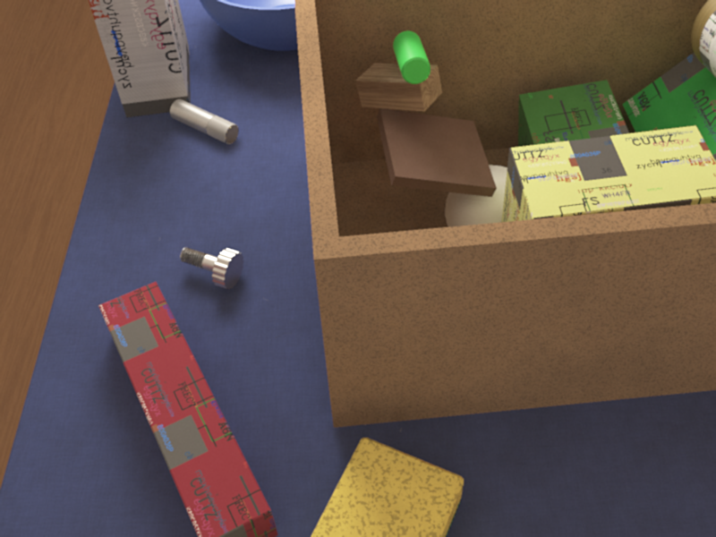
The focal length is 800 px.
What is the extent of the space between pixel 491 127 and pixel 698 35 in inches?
6.73

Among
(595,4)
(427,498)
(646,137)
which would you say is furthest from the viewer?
(595,4)

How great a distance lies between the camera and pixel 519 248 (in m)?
0.40

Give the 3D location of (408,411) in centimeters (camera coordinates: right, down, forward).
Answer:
(3.3, 9.2, 51.5)

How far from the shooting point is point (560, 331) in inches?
18.14

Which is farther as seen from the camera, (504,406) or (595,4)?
(595,4)

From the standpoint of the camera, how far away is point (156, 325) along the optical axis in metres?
0.53

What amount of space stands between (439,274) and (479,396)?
132 millimetres

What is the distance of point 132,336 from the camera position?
52.9 centimetres

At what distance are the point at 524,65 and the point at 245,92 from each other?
267mm

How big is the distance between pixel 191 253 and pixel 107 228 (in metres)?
0.09

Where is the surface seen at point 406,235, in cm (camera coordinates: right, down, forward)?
(2.4, -1.6, 40.0)

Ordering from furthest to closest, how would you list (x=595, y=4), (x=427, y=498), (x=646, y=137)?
(x=595, y=4), (x=646, y=137), (x=427, y=498)

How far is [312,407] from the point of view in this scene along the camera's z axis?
53.3 cm

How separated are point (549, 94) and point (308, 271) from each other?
0.23 meters

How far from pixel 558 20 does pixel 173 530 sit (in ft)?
1.44

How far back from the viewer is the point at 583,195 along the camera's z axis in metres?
0.47

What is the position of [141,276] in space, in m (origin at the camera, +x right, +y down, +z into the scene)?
(-0.165, 0.006, 0.610)

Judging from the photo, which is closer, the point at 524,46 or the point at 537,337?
the point at 537,337

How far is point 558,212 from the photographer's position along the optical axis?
18.31 inches

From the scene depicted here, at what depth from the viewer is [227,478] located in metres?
0.46

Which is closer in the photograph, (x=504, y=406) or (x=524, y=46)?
(x=504, y=406)

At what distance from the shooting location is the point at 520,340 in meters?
0.46
